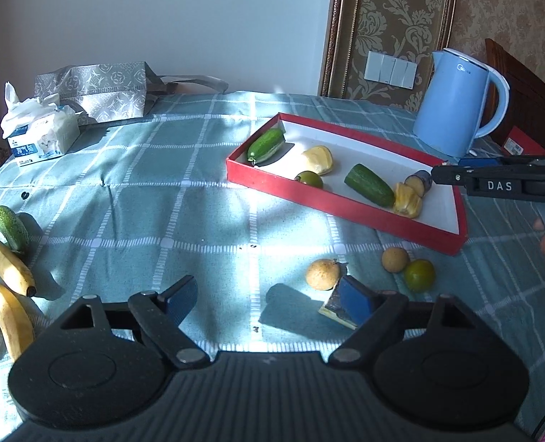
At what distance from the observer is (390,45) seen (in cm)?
58.8

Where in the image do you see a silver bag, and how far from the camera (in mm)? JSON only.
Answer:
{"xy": [98, 90], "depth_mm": 411}

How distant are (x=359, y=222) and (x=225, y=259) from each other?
0.158m

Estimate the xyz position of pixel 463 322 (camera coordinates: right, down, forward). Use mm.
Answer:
(64, 34, 68)

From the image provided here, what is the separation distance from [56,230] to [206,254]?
20.4 cm

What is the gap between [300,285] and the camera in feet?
0.794

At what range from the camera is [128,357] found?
55 millimetres

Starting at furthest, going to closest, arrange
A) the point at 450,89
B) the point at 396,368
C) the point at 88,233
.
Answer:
1. the point at 450,89
2. the point at 88,233
3. the point at 396,368

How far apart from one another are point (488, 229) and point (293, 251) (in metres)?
0.327

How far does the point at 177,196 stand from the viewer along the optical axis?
0.309 metres

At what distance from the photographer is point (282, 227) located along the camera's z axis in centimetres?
29.3

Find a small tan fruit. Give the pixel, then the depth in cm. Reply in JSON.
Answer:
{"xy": [395, 259], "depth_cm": 24.7}

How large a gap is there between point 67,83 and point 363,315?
0.621 meters

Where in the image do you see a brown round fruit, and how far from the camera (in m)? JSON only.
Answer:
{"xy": [322, 274], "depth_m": 0.226}

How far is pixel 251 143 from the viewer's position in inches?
14.75

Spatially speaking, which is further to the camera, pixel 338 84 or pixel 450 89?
pixel 338 84

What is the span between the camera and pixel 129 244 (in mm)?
251

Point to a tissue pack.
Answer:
[41,137]

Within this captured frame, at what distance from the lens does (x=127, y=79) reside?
1.358ft

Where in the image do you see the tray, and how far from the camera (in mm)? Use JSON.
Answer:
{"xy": [277, 187], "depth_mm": 314}

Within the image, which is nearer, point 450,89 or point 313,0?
point 450,89

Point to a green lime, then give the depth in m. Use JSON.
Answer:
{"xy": [418, 275], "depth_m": 0.227}

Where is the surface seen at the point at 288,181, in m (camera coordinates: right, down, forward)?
(0.018, -0.045, 0.299)
